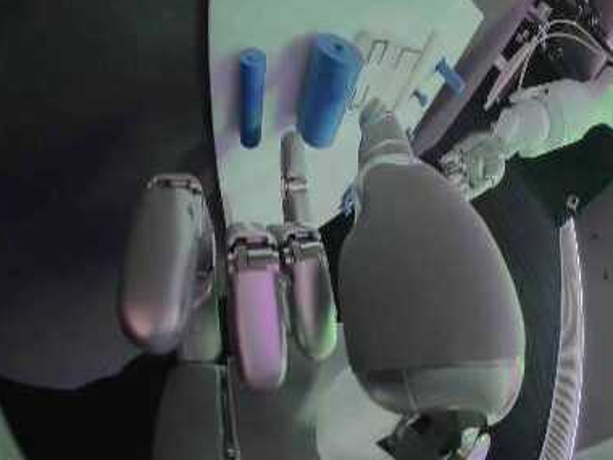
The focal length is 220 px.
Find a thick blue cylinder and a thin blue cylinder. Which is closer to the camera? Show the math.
Thick blue cylinder: pixel (320, 89), depth ≈ 12.5 cm
Thin blue cylinder: pixel (252, 97), depth ≈ 10.2 cm
Depths: 10.2 < 12.5
Closer: thin blue cylinder
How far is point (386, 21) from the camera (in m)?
0.146
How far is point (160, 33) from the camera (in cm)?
6.2
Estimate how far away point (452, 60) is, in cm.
29.2
